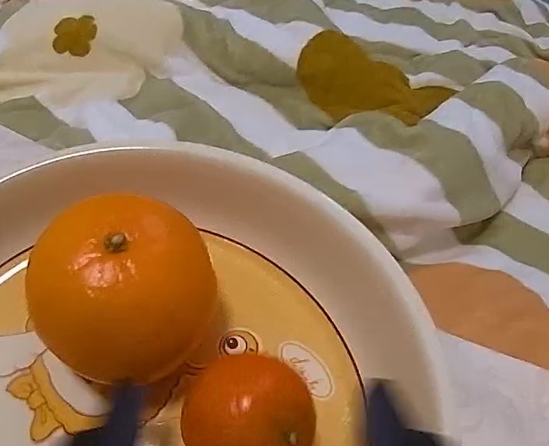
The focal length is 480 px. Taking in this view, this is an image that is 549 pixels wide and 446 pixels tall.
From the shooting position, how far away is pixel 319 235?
163 mm

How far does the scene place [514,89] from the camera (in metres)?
0.509

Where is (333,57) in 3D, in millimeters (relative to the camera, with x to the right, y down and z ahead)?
(68, -190, 525)

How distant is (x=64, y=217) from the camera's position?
0.438 feet

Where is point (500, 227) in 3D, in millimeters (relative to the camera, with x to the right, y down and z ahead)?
(234, 0, 460)

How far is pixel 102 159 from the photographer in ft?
0.567

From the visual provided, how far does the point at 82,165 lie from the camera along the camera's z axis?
172 mm

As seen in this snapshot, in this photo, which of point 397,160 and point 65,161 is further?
point 397,160

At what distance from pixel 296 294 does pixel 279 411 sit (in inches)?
2.27

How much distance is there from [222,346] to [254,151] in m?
0.348

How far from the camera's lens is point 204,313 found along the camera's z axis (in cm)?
13.1

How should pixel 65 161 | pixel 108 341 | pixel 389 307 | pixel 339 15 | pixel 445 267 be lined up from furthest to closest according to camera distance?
pixel 339 15 → pixel 445 267 → pixel 65 161 → pixel 389 307 → pixel 108 341

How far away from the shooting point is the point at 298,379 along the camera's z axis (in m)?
0.130

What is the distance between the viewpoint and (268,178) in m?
0.169

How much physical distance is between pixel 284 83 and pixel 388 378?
455 mm

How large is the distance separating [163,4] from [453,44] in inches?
16.37

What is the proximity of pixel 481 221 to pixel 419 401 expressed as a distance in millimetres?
366

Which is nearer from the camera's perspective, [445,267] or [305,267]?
[305,267]

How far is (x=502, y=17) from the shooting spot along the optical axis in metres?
0.713

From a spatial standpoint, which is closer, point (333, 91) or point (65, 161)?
point (65, 161)

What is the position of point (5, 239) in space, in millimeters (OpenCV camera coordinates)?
(-105, 5, 167)

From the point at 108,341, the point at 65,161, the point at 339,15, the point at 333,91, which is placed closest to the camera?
the point at 108,341
